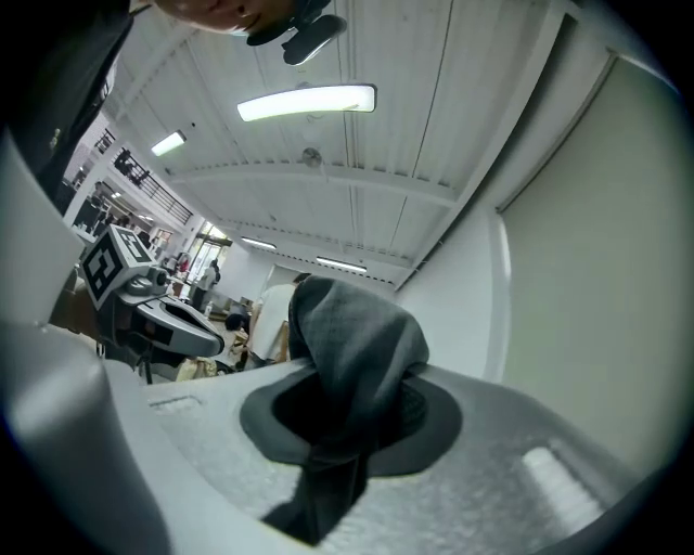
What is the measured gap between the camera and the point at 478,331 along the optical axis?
1.013 meters

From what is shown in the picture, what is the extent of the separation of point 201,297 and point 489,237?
648.0 cm

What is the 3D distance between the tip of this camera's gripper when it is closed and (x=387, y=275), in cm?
472.7

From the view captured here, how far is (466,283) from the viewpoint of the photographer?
4.552 ft

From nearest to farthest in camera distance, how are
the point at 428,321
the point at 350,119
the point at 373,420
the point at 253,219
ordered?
the point at 373,420 → the point at 350,119 → the point at 428,321 → the point at 253,219

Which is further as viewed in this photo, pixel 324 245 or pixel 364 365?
pixel 324 245

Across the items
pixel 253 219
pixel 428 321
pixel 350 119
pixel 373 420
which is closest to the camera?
pixel 373 420

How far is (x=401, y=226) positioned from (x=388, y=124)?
1.551 meters

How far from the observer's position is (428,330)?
1.980m

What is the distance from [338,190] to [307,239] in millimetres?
1832

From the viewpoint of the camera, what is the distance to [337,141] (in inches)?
58.53

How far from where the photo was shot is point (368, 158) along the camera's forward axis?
5.325 feet

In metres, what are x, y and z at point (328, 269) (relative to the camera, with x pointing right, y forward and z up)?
(-0.737, 5.359, 0.050)

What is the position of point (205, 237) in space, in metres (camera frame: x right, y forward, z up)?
(-5.234, 4.755, 1.189)

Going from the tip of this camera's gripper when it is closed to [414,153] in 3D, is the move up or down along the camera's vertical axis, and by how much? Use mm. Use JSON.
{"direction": "up", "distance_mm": 1240}

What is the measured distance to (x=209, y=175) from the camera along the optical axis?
1.993 metres

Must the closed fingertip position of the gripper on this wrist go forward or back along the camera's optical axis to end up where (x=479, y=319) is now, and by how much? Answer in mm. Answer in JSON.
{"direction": "forward", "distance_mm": 942}

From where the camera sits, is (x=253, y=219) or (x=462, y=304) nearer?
(x=462, y=304)

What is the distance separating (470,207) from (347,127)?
159.8 centimetres

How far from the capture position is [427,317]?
217.3cm

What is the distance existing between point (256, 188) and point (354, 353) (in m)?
3.243

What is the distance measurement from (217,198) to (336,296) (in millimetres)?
4533

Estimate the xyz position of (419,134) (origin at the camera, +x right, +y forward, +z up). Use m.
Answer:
(0.630, 1.193, 1.251)

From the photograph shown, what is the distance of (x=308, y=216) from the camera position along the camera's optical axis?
9.685 feet

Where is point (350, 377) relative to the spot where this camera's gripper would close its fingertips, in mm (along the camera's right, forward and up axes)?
(7, -26, -5)

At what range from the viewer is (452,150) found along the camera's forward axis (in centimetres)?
121.1

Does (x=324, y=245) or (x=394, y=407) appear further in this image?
(x=324, y=245)
